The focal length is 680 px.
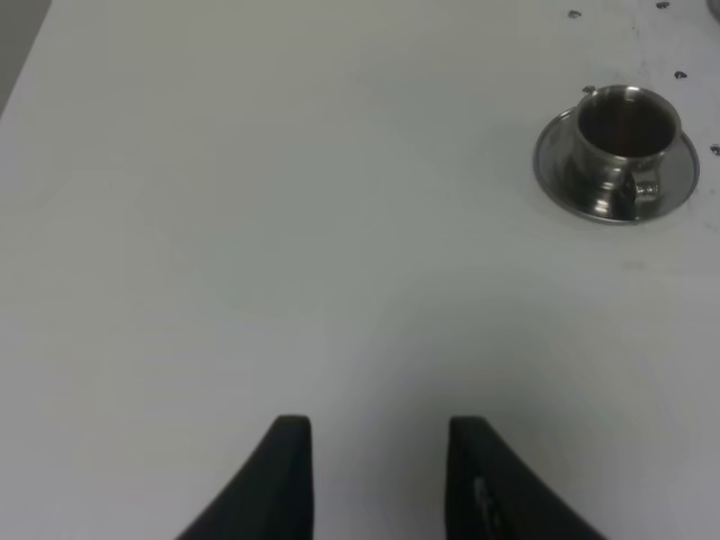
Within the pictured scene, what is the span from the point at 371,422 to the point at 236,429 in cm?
7.2

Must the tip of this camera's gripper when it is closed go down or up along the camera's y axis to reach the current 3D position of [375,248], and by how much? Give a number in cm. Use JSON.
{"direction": "up", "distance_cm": 4.6}

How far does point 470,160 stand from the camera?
45.3cm

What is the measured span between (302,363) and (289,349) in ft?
0.039

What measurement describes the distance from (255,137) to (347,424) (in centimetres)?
21.9

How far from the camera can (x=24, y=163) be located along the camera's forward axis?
0.476 metres

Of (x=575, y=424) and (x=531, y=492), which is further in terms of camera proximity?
(x=575, y=424)

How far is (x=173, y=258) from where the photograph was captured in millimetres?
425

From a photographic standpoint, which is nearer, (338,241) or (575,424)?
(575,424)

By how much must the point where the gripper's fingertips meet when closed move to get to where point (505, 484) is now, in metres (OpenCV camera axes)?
(0.016, -0.001, -0.029)

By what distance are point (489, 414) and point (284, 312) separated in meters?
0.131

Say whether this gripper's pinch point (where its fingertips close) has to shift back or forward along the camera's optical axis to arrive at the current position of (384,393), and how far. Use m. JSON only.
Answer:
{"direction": "forward", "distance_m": 0.245}

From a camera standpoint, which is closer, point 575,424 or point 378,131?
point 575,424

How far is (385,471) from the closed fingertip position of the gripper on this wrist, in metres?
0.234

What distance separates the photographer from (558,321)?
0.386 meters

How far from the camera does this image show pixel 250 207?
17.43 inches

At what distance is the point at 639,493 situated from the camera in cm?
33.3

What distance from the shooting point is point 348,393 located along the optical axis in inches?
14.59

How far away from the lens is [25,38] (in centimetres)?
54.7

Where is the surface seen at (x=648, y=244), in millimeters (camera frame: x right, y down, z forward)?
(167, -17, 408)

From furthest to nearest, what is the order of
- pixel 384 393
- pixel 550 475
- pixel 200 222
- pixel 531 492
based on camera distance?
pixel 200 222
pixel 384 393
pixel 550 475
pixel 531 492

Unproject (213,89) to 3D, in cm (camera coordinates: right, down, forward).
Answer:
(-11.3, -13.5, 50.4)

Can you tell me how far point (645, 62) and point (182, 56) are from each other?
0.341 metres

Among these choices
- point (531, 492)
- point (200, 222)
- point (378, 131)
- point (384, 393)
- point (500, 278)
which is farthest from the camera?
point (378, 131)

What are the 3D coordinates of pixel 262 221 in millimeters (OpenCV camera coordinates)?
(-66, -34, 436)

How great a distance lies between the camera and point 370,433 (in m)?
0.358

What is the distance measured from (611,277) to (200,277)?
244mm
